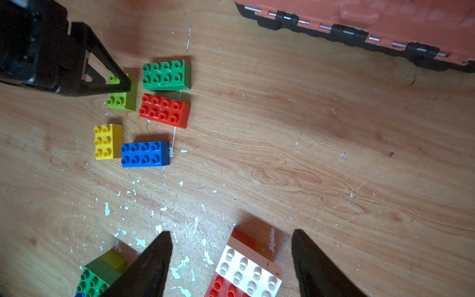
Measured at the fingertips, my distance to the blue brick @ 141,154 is 0.194 metres.
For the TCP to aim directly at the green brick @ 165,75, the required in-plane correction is 0.092 metres to the left and 0.066 metres up.
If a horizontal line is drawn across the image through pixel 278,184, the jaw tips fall below it.
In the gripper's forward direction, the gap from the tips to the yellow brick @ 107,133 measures 0.168 metres.
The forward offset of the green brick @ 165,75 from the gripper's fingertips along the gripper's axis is 0.175 metres.
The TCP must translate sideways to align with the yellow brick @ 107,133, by 0.190 metres to the left.
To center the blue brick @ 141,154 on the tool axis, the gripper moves 0.131 metres to the left and 0.027 metres down.
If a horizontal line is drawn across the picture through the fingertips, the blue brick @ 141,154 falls above it.
